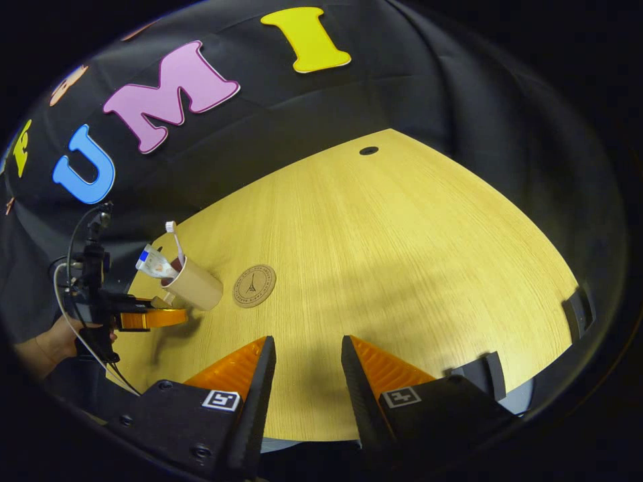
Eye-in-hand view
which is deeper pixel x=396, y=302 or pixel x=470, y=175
pixel x=470, y=175
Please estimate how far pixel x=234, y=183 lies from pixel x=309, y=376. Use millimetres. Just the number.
666
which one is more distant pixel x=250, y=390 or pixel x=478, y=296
pixel x=478, y=296
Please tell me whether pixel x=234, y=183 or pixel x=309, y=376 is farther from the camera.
pixel x=234, y=183
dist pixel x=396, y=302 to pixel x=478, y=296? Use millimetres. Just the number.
103
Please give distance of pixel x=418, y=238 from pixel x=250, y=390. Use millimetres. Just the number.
281
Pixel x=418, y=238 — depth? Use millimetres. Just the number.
282
